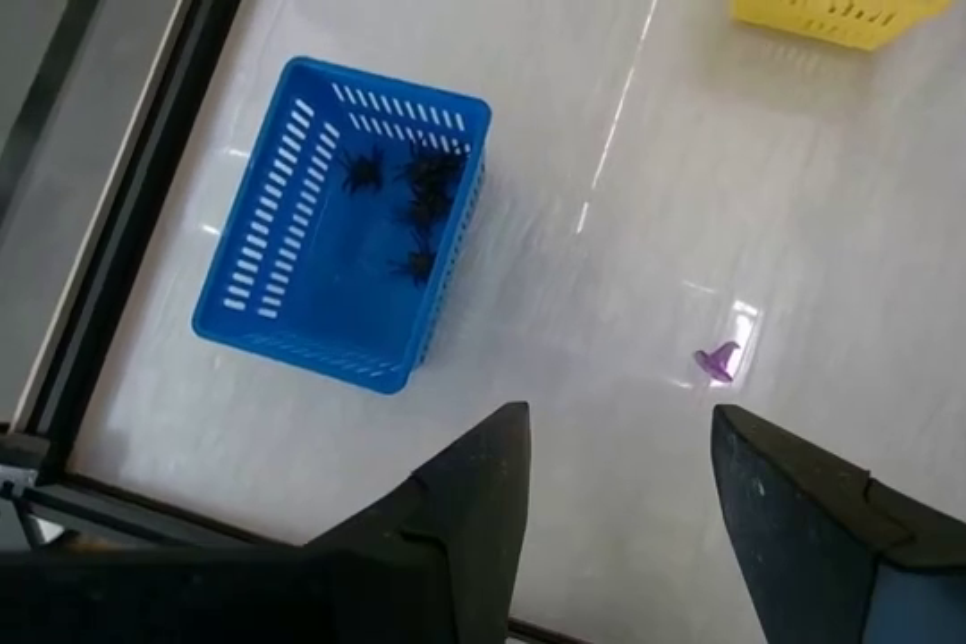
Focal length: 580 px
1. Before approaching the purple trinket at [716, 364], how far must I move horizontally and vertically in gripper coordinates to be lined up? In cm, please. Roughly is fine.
7 right and 7 down
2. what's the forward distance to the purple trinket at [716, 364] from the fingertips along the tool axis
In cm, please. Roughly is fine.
20
